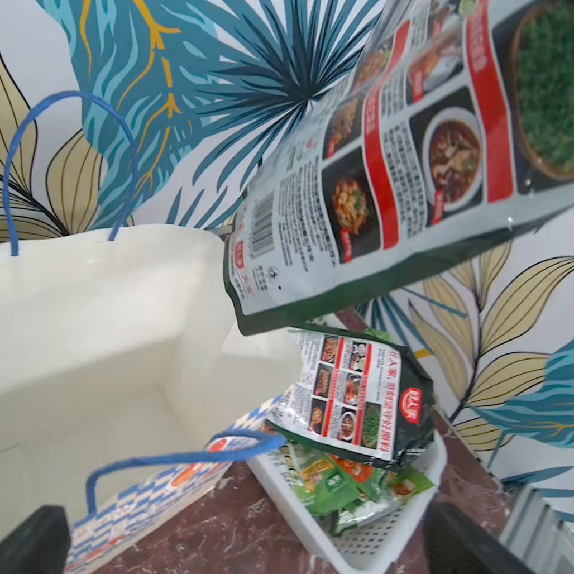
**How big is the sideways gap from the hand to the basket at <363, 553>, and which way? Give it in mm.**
It comes to 136 millimeters to the right.

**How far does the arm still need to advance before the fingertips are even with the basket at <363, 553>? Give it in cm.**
20.2 centimeters more.

